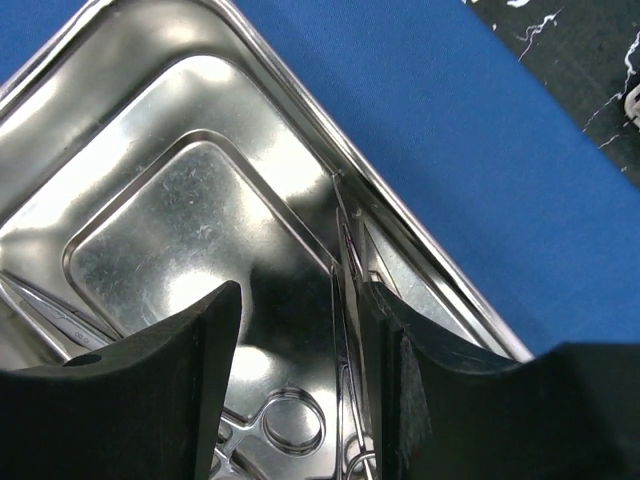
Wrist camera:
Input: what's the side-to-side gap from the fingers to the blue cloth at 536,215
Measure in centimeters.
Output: Looks like 10.0 centimeters right.
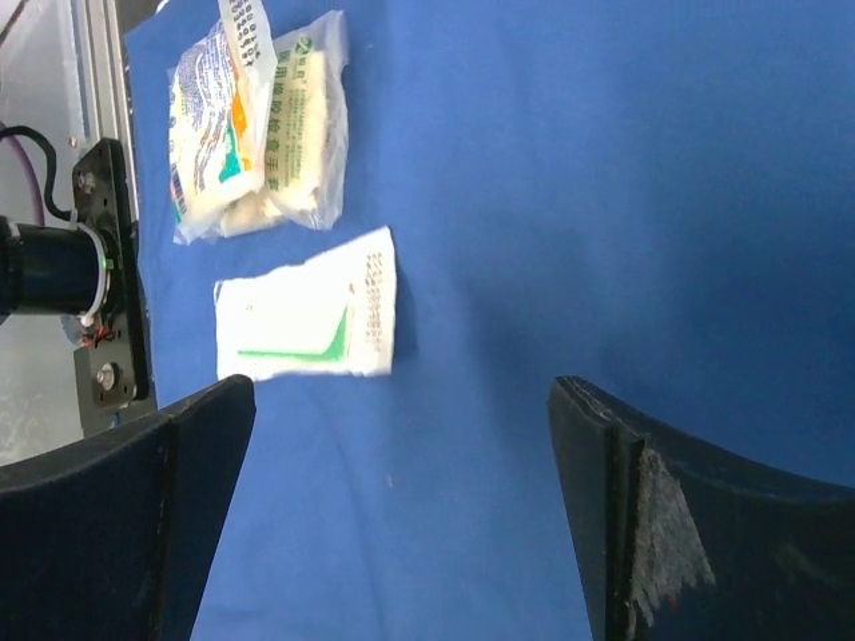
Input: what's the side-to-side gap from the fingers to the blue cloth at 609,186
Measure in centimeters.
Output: Looks like 6.8 centimeters right.
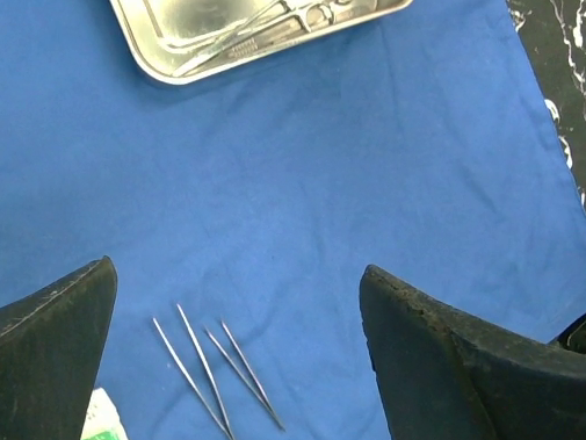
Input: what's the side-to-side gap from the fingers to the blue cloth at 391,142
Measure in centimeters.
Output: Looks like 13.3 centimeters right.
